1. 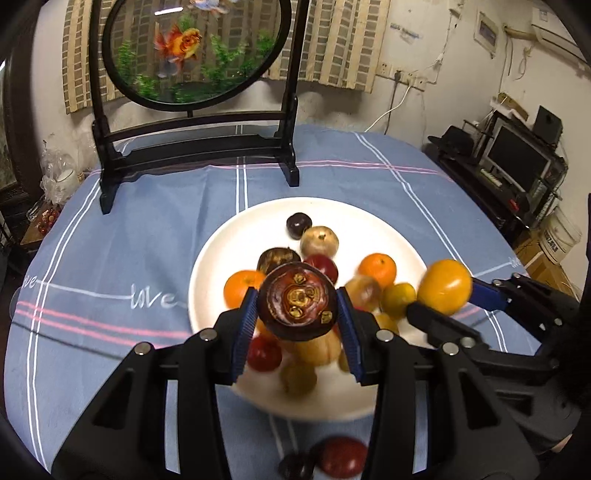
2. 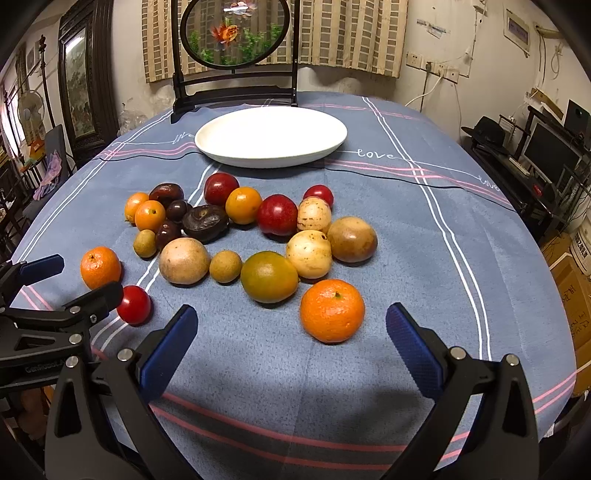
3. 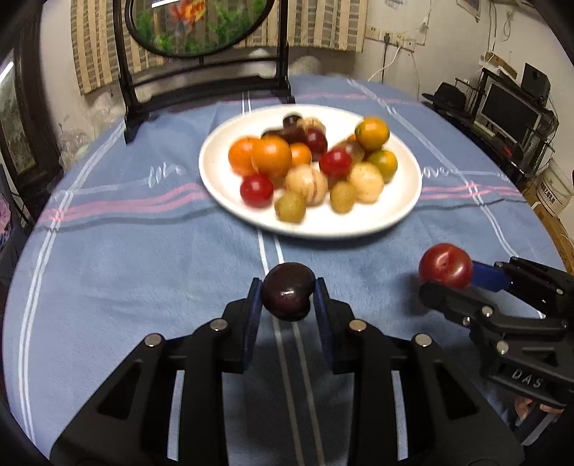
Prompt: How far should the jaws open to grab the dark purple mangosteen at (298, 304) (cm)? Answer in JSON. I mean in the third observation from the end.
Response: {"value_cm": 3.8}

